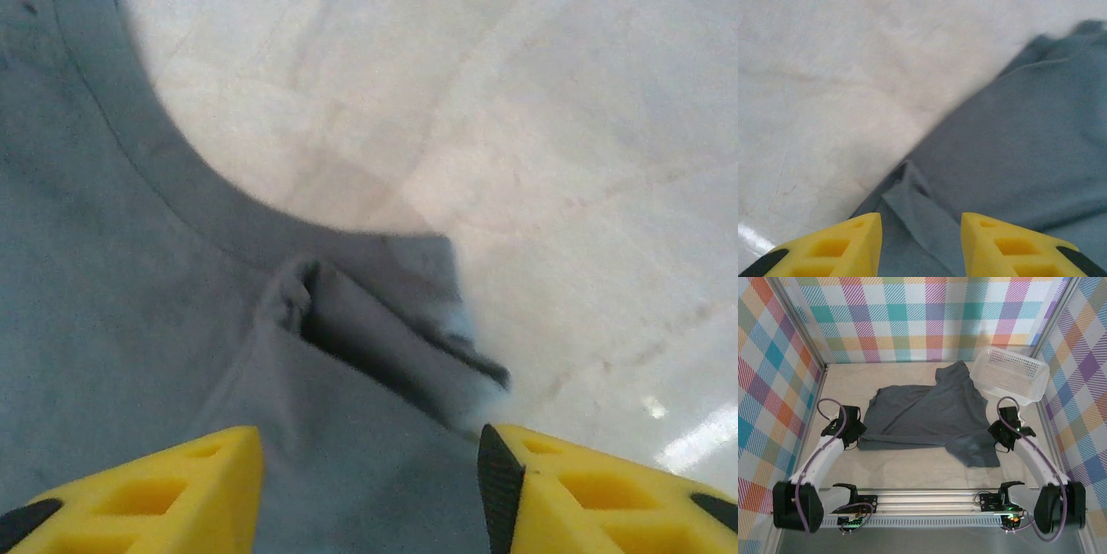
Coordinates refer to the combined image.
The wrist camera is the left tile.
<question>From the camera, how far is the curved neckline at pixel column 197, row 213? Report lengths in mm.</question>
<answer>about 195 millimeters</answer>
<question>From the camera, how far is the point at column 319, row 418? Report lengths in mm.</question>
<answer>about 164 millimeters</answer>
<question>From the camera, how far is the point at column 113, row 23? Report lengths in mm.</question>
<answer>about 206 millimeters</answer>
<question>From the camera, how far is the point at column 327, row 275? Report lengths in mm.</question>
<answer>about 167 millimeters</answer>
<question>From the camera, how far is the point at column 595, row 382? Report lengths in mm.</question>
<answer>about 151 millimeters</answer>
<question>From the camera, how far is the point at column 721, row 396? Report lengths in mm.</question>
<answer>about 141 millimeters</answer>
